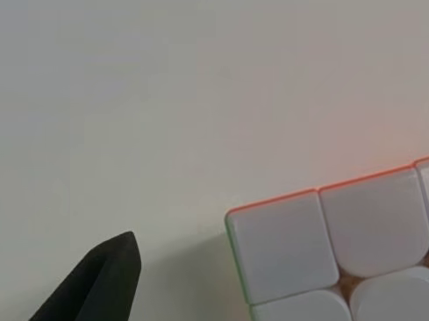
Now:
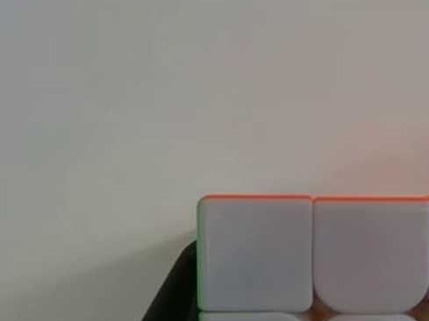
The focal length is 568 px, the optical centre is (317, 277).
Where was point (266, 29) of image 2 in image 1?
[266, 21]
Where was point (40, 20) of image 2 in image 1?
[57, 18]
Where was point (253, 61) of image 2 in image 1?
[254, 51]
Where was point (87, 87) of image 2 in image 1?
[101, 79]
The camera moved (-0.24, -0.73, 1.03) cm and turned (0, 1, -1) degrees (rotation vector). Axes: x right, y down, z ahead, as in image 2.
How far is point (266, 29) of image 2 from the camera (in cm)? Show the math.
Same point in image 1: (266, 21)
Lens distortion: small
Without the rotation = (266, 21) rotated by (0, -1, 1) degrees = (260, 20)
Shift in y = 20 − 29 = -9 px, too small to triangulate
Depth ≈ 15.0 cm
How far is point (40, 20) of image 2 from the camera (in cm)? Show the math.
Same point in image 1: (57, 18)
Lens distortion: small
Without the rotation = (57, 18) rotated by (0, -1, 1) degrees = (50, 11)
Shift in x = 50 − 40 = 10 px
Pixels from centre = 50 − 317 = -267 px
Depth = (focal length × move right − pixels from centre × move ahead) / shift = (568 × (-0.24) − (-267) × 1.03) / 10 = (-136.32 − (-275.01)) / 10 = 138.69 / 10 = 13.9 cm
